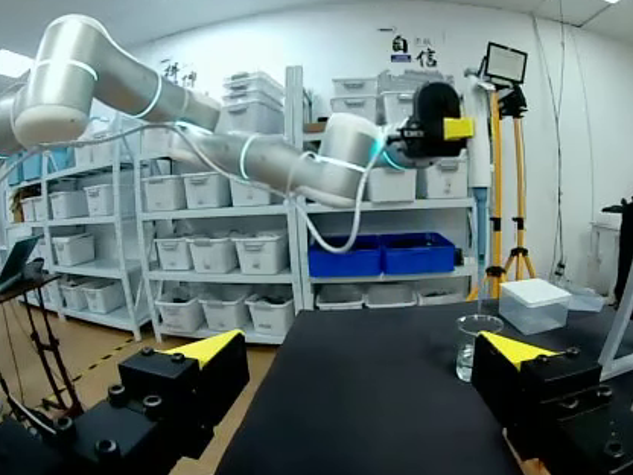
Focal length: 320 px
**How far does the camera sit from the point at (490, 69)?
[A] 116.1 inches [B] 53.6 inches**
B

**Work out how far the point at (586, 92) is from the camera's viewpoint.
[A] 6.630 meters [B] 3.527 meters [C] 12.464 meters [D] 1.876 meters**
D

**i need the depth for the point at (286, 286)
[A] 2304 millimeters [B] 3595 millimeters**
A

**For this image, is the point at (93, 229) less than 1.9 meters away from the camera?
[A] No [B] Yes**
A

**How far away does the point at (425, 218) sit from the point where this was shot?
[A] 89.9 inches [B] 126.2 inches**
A

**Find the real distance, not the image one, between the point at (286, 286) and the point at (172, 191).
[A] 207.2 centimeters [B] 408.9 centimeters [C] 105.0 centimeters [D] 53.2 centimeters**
C

